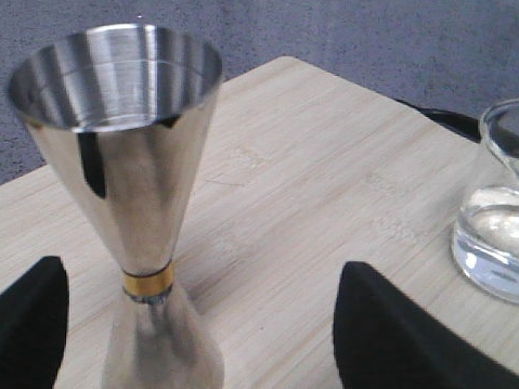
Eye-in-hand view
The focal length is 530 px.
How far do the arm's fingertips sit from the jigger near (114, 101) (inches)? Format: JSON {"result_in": 2.0}
